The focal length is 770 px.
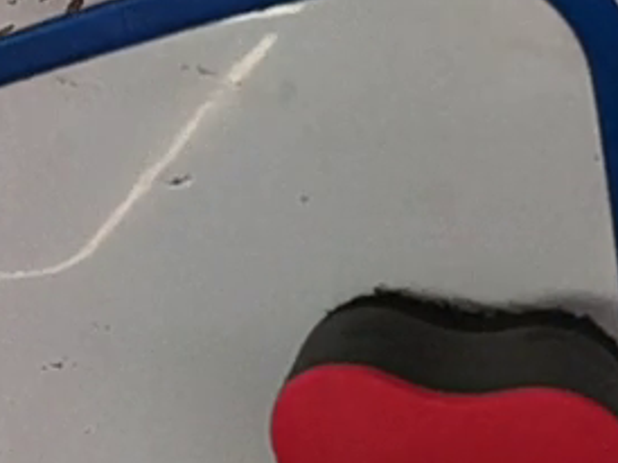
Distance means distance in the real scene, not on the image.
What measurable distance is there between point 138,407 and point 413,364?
0.045m

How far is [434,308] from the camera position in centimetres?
8.9

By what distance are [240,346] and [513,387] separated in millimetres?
38

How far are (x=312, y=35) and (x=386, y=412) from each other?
39 mm

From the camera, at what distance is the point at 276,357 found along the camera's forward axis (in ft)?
0.315

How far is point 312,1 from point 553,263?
0.131 ft

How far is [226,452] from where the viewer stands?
10.5 centimetres

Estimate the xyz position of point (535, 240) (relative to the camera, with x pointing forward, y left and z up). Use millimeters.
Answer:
(85, -26, -1)

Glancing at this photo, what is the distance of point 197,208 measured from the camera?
8.8 cm

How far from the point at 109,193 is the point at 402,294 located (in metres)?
0.036

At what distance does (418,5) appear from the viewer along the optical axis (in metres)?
0.075

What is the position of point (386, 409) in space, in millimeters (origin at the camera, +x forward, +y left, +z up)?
(76, -7, -18)

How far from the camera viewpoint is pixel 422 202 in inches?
3.34

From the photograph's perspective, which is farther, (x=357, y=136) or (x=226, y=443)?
(x=226, y=443)

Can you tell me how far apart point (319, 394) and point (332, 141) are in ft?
0.088

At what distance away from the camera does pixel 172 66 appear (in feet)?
0.266

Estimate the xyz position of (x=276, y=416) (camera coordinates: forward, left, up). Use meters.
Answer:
(0.080, 0.004, -0.020)

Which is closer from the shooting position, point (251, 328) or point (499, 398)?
point (499, 398)

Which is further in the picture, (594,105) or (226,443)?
(226,443)

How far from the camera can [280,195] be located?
0.087 meters

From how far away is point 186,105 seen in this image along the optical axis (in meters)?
0.083
